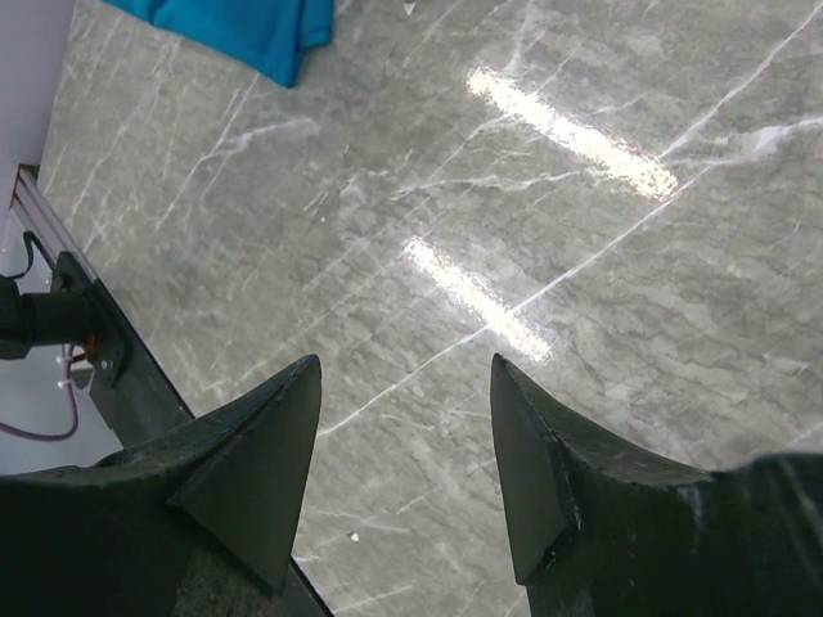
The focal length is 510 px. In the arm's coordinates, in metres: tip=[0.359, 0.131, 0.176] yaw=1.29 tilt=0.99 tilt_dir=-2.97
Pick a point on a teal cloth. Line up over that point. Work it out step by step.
Teal cloth: at (270, 35)
Going straight down, the gripper lands at: (578, 333)
Offset right in the picture ≈ -0.239 m
Offset up in the picture ≈ 0.228 m
Picture right, in the arm's axes = (cos(yaw), sin(yaw)) = (cos(1.29), sin(1.29)) = (0.277, 0.961)
Picture up, in the arm's axes = (-sin(yaw), cos(yaw)) = (-0.961, 0.277)
Move = offset right · picture right + offset up · picture up = -0.239 · (0.277, 0.961) + 0.228 · (-0.961, 0.277) = (-0.285, -0.167) m
New position = tip + move = (0.359, 0.131) + (-0.285, -0.167) = (0.074, -0.036) m
Distance to move = √((-0.285)² + (-0.167)²) = 0.330 m
Lined up to begin with (within 0.02 m)? 0.330 ≥ 0.02, so no
